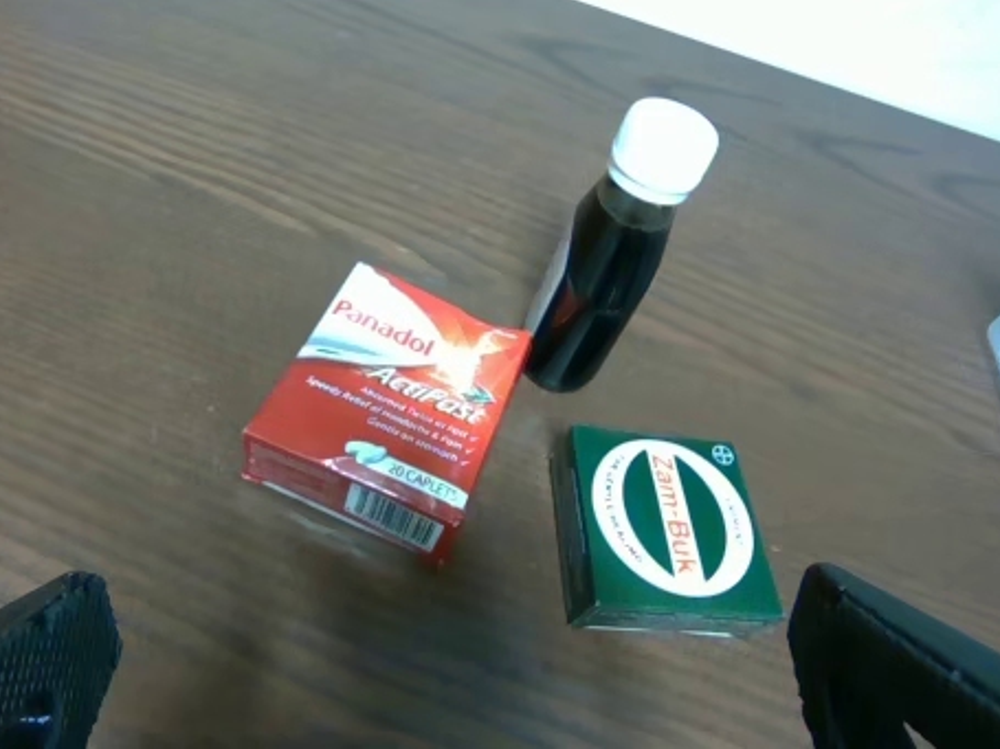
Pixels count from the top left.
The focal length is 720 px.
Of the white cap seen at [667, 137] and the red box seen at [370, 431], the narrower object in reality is the white cap.
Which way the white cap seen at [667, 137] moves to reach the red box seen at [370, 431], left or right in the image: left.
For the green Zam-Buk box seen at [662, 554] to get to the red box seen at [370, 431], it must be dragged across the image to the left.
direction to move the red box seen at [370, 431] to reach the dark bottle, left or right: right
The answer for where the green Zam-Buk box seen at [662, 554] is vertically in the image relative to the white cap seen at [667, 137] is down.
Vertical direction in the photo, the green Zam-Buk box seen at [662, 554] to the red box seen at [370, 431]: up.
